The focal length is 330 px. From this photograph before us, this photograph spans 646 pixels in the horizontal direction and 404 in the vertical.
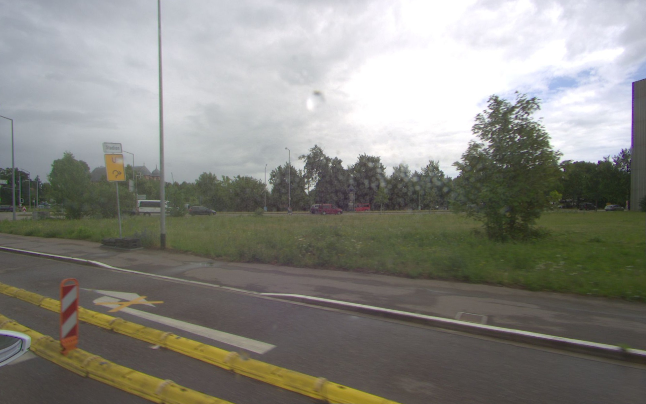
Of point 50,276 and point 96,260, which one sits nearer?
point 50,276

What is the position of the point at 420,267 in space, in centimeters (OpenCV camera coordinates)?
(213, 125, 725)

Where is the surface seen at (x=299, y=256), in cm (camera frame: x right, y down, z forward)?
(-60, 118, 844)

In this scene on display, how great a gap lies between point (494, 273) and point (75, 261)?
10633 millimetres

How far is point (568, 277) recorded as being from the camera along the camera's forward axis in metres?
5.94

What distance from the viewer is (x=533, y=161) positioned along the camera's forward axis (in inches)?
450

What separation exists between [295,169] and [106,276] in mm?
68886

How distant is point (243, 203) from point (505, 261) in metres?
74.0

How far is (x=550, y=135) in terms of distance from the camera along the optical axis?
11.9 meters

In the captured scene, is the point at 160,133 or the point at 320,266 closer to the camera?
the point at 320,266

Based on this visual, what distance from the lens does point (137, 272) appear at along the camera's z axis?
25.6 ft

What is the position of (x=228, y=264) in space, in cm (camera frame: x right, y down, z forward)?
(-246, 142, 861)

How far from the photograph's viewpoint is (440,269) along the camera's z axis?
23.1 ft

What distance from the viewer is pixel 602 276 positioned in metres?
6.39

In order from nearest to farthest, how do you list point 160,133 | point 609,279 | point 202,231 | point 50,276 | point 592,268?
point 609,279 < point 592,268 < point 50,276 < point 160,133 < point 202,231

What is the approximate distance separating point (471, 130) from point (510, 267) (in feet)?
22.3

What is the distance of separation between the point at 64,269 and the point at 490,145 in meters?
14.8

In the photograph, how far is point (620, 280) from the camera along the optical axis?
5.66m

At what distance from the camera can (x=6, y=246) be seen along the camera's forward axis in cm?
1196

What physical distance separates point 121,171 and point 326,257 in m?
8.30

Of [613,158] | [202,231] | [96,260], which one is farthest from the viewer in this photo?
[613,158]

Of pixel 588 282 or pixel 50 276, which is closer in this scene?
pixel 588 282

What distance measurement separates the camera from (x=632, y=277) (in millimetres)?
5739
